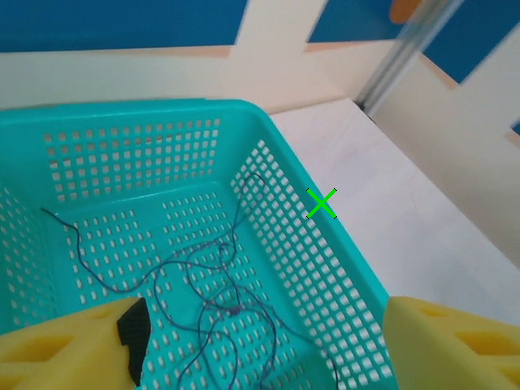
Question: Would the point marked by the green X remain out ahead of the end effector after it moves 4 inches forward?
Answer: Yes

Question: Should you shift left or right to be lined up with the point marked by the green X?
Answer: Measured against the claw, the point marked by the green X lies right.

